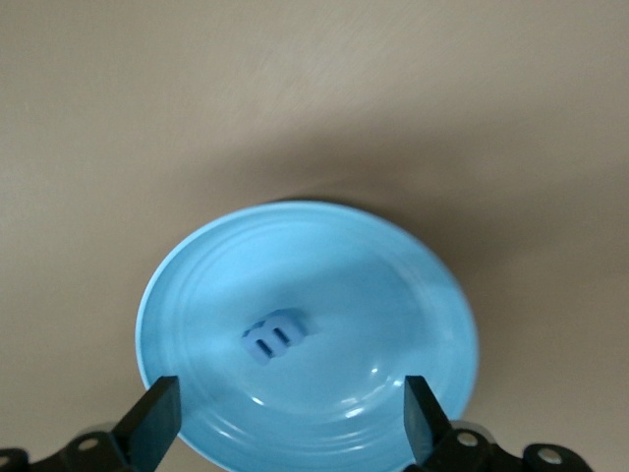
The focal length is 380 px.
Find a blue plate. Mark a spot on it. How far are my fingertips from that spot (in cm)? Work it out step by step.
Where the fingertips would meet: at (293, 384), depth ~ 16.4 cm
Blue plate: at (325, 285), depth ~ 22.5 cm
Ahead = object depth - fingertip depth = 22.5 - 16.4 = 6.1 cm
Right of the fingertips ~ 1.5 cm
Down from the fingertips ~ -3.5 cm
Distance = sqrt(ahead**2 + right**2 + down**2) = sqrt(6.1**2 + 1.5**2 + (-3.5)**2) = 7.2 cm
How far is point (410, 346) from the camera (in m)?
0.232
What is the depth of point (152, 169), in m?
0.217
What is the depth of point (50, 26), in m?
0.196
